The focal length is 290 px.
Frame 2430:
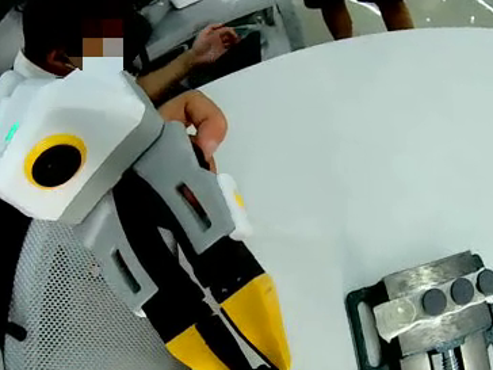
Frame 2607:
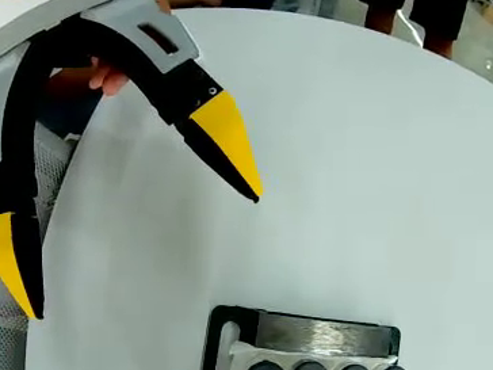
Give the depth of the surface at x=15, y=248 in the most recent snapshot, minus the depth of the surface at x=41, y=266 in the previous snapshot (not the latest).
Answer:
-12.0 cm
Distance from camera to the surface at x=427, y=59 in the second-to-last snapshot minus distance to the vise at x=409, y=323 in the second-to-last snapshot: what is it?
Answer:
19.1 cm
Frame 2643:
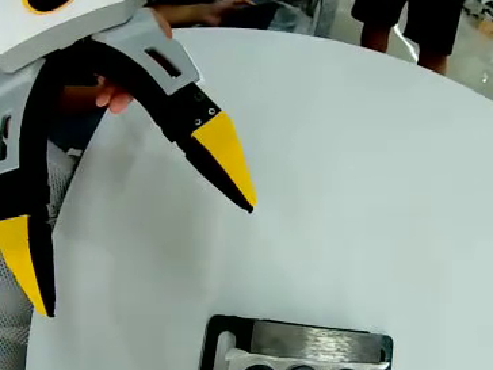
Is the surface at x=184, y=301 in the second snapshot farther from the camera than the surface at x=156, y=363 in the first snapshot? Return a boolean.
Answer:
false
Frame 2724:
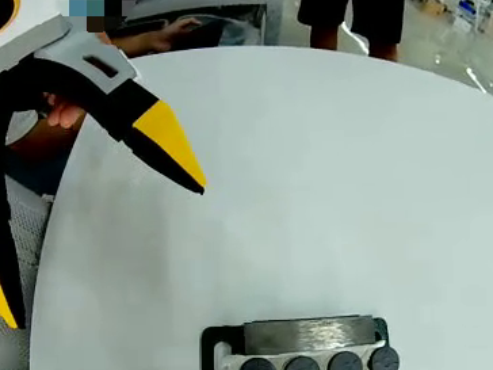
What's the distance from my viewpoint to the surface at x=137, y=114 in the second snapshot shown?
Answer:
25.7 cm
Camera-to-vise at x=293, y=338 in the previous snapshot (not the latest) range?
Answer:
13.8 cm
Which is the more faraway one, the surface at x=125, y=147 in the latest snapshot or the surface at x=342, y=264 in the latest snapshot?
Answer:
the surface at x=125, y=147 in the latest snapshot
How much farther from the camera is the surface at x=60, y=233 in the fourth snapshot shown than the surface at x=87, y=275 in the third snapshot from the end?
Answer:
3.6 cm
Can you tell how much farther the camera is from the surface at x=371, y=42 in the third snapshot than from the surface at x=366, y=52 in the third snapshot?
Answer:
75.2 cm
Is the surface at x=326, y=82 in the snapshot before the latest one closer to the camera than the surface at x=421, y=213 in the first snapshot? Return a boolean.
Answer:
false
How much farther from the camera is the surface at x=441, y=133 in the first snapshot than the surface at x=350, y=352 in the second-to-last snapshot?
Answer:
14.2 cm
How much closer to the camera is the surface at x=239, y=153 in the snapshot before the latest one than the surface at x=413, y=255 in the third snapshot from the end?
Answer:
6.2 cm
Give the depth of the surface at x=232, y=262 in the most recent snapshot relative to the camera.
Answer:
21.1 cm
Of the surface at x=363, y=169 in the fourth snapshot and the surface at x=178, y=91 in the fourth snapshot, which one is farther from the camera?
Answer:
the surface at x=178, y=91 in the fourth snapshot
